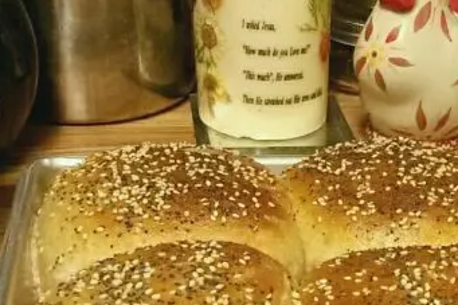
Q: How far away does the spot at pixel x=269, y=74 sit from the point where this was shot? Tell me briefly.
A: The camera is 71.6 cm from the spot at pixel x=269, y=74.
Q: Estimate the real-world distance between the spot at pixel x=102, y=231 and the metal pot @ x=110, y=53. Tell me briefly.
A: Close to 17.5 cm.
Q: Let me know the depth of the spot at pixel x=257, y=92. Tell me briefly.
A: Approximately 72.1 cm.
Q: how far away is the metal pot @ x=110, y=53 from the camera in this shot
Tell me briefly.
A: Looks like 74.1 cm.
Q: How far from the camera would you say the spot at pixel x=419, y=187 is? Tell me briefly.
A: Approximately 64.2 cm.
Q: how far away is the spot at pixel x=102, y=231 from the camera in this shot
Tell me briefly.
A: Looks like 60.1 cm.
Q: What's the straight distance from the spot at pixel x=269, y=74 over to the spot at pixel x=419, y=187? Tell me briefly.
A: I'd say 12.6 cm.
